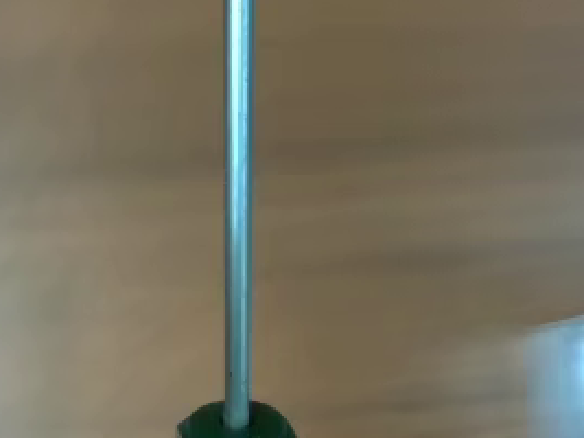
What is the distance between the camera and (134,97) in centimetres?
25.8

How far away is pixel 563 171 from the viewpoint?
29.4 centimetres

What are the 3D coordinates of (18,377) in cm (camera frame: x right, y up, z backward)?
(-9.2, -5.3, -23.0)

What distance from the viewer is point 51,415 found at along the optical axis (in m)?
0.230

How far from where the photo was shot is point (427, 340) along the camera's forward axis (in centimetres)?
26.7

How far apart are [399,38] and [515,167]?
68mm

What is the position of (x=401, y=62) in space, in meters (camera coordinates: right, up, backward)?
(0.042, 0.060, -0.286)

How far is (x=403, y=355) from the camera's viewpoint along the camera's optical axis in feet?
0.864

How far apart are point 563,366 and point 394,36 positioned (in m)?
0.144

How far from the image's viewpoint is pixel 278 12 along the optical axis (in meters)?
0.278

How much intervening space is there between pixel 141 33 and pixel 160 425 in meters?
0.141

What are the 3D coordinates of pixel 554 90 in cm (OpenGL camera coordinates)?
(10.6, 5.1, -29.9)

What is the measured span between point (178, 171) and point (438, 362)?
0.119 meters

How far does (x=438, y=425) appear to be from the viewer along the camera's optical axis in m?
0.261

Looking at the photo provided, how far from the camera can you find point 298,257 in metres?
0.261

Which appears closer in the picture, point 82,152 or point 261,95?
point 82,152

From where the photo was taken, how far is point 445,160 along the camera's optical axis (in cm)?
28.2

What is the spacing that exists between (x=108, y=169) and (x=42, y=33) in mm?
55

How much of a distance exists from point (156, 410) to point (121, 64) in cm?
12.4

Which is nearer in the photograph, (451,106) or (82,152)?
(82,152)
